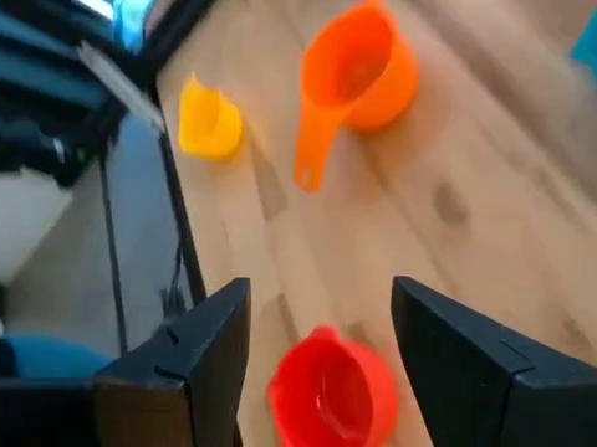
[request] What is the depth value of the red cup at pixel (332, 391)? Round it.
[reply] 29 centimeters.
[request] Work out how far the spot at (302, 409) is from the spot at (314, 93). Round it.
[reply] 24 centimeters.
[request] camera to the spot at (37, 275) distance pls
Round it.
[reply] 297 centimeters.
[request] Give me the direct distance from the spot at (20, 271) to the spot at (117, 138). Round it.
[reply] 328 centimeters.
